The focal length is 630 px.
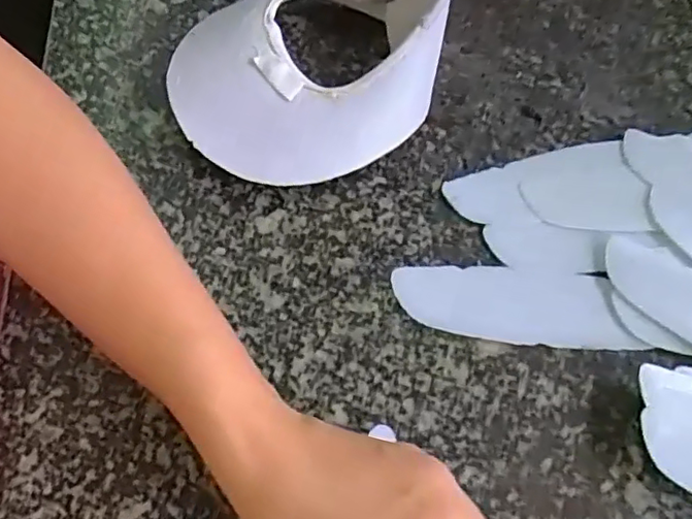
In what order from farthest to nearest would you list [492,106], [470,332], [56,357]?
[492,106] → [470,332] → [56,357]

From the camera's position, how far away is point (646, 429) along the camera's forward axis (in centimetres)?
29.4

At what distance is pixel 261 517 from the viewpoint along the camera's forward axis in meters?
0.218

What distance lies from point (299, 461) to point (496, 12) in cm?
29.0

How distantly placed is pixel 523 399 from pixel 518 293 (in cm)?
5.0

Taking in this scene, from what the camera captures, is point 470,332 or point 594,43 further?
point 594,43

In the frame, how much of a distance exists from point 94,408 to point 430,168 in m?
0.205

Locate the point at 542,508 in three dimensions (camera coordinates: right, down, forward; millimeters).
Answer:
(83, 106, 292)

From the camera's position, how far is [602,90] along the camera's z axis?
370mm

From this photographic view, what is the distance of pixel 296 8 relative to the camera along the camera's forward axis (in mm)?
359

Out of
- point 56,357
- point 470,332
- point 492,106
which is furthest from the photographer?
point 492,106

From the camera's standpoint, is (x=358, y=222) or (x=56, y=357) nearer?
(x=56, y=357)

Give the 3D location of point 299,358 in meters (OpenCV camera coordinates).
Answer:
(-0.023, 0.046, 0.298)

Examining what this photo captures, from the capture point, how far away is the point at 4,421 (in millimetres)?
272

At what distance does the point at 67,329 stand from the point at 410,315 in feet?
0.539

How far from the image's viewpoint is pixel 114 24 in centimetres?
34.6

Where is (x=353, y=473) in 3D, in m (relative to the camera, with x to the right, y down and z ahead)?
(0.001, 0.073, 0.225)

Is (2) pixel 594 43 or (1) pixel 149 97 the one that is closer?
(1) pixel 149 97

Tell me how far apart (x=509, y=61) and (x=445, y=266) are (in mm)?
133

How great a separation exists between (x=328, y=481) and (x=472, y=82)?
237 millimetres

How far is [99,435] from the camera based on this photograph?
275mm

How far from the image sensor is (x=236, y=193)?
322mm

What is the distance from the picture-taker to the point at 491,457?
29.6cm
